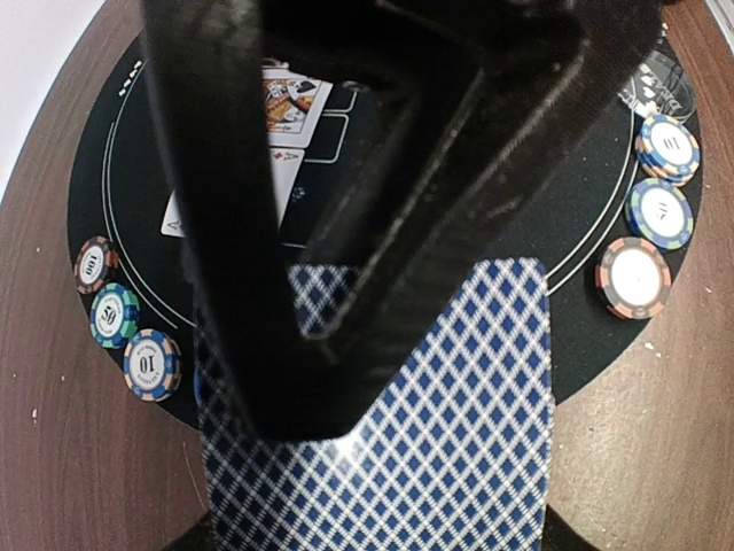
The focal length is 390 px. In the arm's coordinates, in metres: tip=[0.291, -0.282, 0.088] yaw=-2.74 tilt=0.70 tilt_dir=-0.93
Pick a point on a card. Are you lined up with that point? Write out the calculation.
Card: pixel (296, 98)
Going straight down, the gripper lands at: (381, 487)
Error right in the image ≈ -0.068 m
Error up in the image ≈ 0.195 m
Image right, in the arm's axes = (cos(yaw), sin(yaw)) = (cos(-2.74), sin(-2.74)) = (-0.920, -0.391)
Image up, in the arm's axes = (-sin(yaw), cos(yaw)) = (0.391, -0.920)
Move = error right · image right + error up · image up = -0.068 · (-0.920, -0.391) + 0.195 · (0.391, -0.920) = (0.139, -0.153) m
Goal = tip + move = (0.291, -0.282) + (0.139, -0.153) = (0.430, -0.435) m
Length of the move = √(0.139² + (-0.153)²) = 0.207 m
Lined up (within 0.02 m)? 0.207 ≥ 0.02, so no
